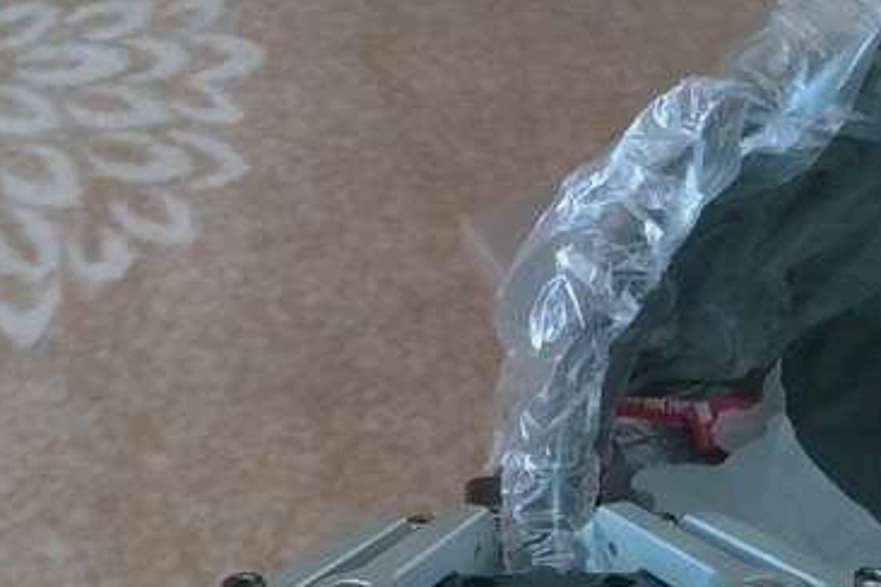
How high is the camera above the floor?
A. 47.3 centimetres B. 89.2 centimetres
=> A
